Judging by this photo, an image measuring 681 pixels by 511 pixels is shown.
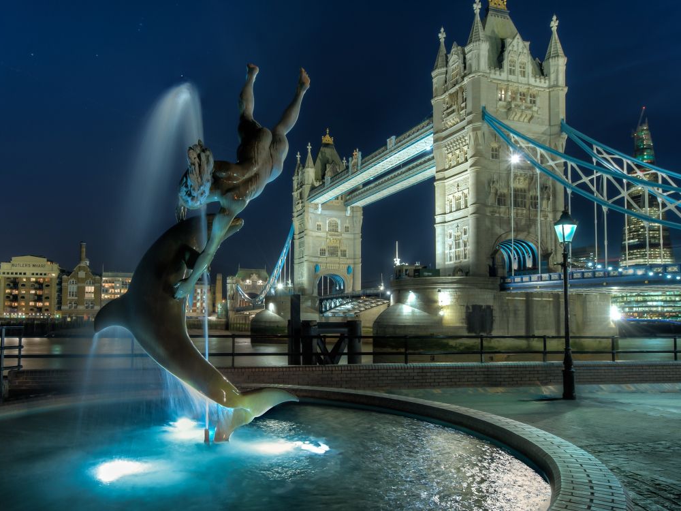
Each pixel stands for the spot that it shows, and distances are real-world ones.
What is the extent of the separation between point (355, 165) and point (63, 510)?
212ft

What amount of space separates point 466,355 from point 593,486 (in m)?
30.8

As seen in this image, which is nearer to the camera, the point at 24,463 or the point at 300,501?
the point at 300,501

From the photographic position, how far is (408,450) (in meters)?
5.96

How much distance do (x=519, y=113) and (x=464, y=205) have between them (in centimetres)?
781

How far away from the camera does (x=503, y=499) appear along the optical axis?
14.8 feet

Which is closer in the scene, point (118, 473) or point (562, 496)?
point (562, 496)

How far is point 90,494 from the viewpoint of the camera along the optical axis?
460cm

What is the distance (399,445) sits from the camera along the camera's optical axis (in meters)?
6.12

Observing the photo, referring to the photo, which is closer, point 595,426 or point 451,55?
point 595,426

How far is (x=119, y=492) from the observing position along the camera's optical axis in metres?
4.68

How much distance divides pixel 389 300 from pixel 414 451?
172 ft

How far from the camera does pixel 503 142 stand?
4449 centimetres

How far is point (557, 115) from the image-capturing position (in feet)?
151

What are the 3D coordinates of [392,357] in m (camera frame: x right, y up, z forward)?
(3.26, -6.40, 37.08)

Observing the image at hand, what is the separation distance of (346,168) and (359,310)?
24.4 metres

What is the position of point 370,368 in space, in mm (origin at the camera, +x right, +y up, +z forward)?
(547, -2065, 10728)

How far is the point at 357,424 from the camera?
7163 millimetres

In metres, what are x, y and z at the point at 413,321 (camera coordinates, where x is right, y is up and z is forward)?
(4.92, -4.48, 39.84)

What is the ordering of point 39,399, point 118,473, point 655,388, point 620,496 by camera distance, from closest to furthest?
point 620,496 < point 118,473 < point 39,399 < point 655,388

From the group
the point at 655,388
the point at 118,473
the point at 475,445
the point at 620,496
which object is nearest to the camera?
the point at 620,496

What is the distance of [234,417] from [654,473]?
3.90 metres

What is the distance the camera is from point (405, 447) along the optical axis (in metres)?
6.06
